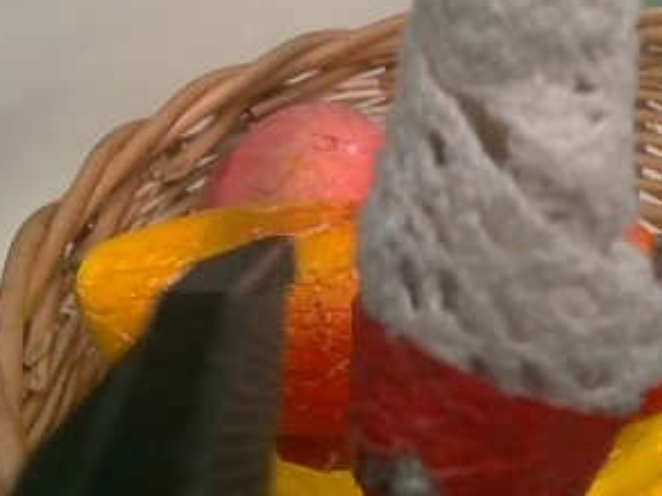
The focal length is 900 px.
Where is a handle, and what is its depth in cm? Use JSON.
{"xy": [524, 116], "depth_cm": 5.9}
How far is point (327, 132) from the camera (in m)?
0.212
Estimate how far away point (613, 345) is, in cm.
6.3
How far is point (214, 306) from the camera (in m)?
0.082
